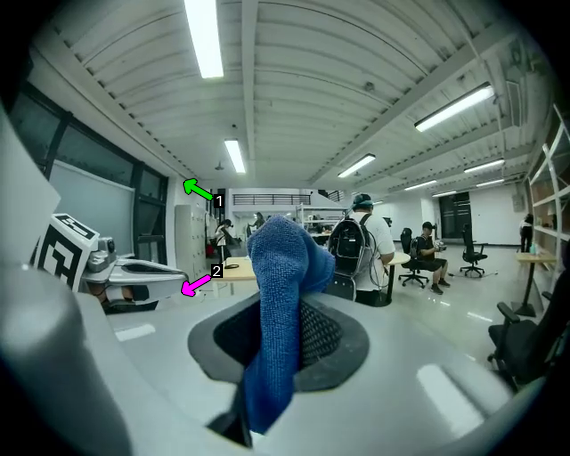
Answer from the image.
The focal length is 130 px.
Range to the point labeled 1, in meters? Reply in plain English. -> 3.13 m, roughly.
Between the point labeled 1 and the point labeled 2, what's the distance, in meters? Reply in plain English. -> Close to 2.71 m.
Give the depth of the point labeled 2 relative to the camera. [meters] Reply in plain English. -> Around 2.11 m.
